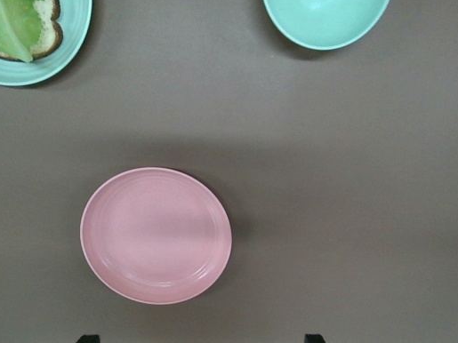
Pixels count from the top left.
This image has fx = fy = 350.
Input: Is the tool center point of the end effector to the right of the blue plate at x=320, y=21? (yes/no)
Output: No
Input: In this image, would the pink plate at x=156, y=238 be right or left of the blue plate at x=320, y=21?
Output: Left
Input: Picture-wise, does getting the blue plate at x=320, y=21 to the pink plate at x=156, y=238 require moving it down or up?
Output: Down
